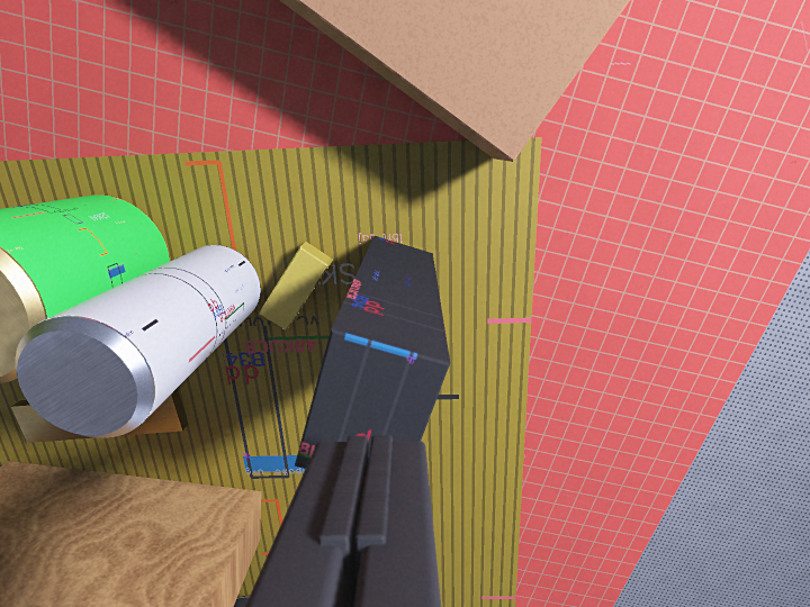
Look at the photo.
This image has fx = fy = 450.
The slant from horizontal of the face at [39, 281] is 89 degrees.
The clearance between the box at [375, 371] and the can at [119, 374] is 6.1 cm.
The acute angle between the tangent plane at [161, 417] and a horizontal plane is 0 degrees.
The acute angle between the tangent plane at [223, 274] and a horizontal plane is 90 degrees.
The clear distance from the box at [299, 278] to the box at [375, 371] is 2.1 cm.
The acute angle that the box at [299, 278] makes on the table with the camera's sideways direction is 55 degrees.
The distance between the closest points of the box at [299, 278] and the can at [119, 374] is 0.5 cm.
